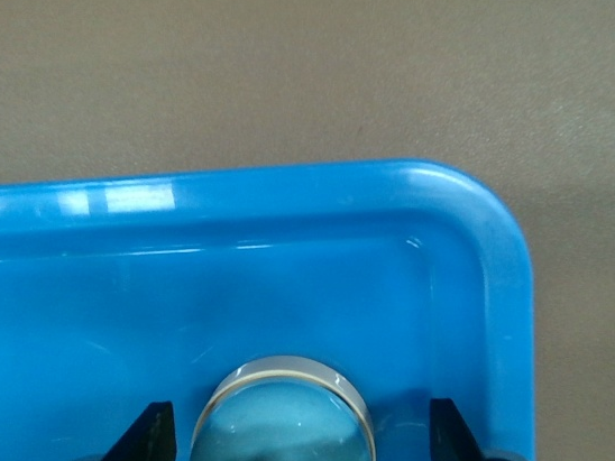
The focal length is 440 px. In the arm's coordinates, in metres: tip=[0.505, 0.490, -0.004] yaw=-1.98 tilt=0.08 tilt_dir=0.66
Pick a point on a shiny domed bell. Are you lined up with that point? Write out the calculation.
Shiny domed bell: at (287, 422)
Spot straight below the gripper: (301, 407)
Error right in the picture ≈ 0.001 m
Error up in the picture ≈ 0.010 m (measured in the arm's xy plane; from this camera angle, the point appears below the landing spot)
Picture right, in the arm's axes = (cos(yaw), sin(yaw)) = (cos(-1.98), sin(-1.98)) = (-0.398, -0.917)
Picture up, in the arm's axes = (-sin(yaw), cos(yaw)) = (0.917, -0.398)
Move = error right × picture right + error up × picture up = 0.001 × (-0.398, -0.917) + 0.010 × (0.917, -0.398) = (0.009, -0.005) m
New position = tip + move = (0.505, 0.490) + (0.009, -0.005) = (0.514, 0.485) m
Length of the move = √(0.009² + (-0.005)²) = 0.010 m
Lined up (within 0.02 m)? 0.010 < 0.02, so yes
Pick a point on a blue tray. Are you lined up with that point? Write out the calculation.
Blue tray: at (305, 182)
Spot straight below the gripper: (301, 407)
Error right in the picture ≈ 0.008 m
Error up in the picture ≈ 0.081 m
Picture right, in the arm's axes = (cos(yaw), sin(yaw)) = (cos(-1.98), sin(-1.98)) = (-0.398, -0.917)
Picture up, in the arm's axes = (-sin(yaw), cos(yaw)) = (0.917, -0.398)
Move = error right × picture right + error up × picture up = 0.008 × (-0.398, -0.917) + 0.081 × (0.917, -0.398) = (0.071, -0.040) m
New position = tip + move = (0.505, 0.490) + (0.071, -0.040) = (0.576, 0.450) m
Length of the move = √(0.071² + (-0.040)²) = 0.081 m
Lined up (within 0.02 m)? 0.081 ≥ 0.02, so no
